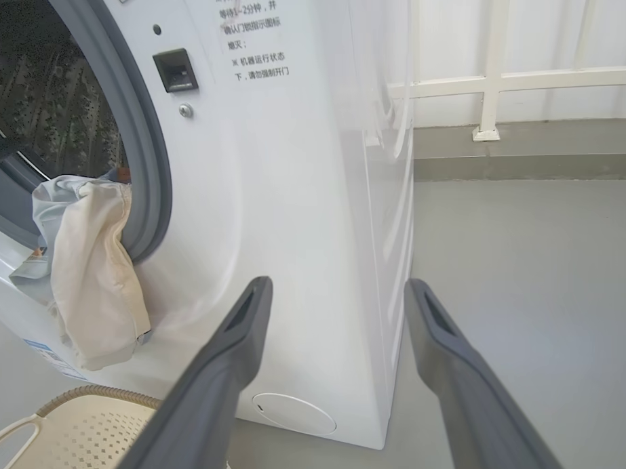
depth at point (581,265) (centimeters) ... 56.5
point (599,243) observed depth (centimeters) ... 59.3
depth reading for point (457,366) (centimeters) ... 6.9
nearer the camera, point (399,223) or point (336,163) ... point (336,163)
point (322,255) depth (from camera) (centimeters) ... 21.3
